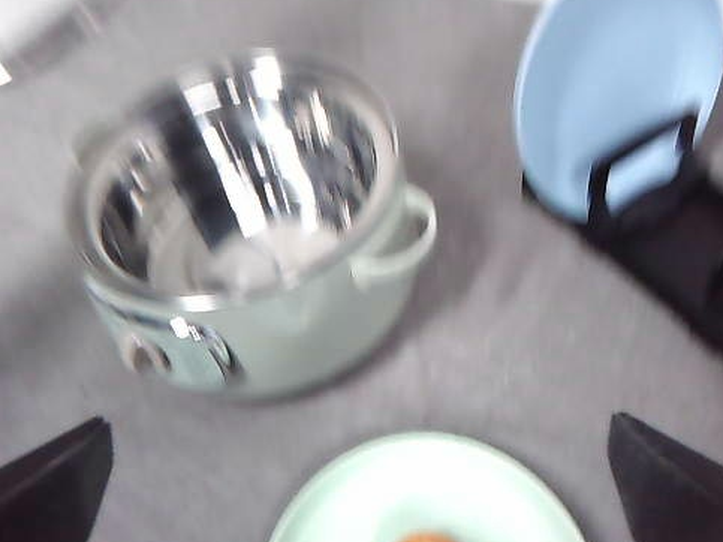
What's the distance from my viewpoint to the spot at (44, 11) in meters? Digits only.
0.355
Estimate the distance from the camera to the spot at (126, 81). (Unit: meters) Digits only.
0.804
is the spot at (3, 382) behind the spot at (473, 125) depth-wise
no
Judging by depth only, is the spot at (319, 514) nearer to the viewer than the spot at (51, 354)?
yes
